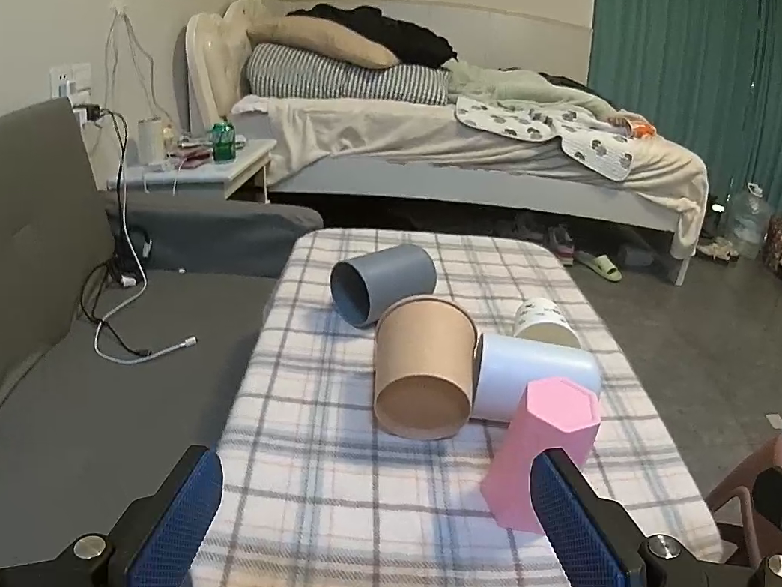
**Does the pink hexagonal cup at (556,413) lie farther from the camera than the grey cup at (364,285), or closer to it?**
closer

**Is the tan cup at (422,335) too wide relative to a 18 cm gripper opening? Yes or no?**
No

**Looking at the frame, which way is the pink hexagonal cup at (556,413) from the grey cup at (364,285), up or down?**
down

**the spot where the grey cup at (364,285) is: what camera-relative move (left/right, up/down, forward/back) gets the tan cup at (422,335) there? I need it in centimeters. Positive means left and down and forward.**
[4.8, -5.2, 14.0]

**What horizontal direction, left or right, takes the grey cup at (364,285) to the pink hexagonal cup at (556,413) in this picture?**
right

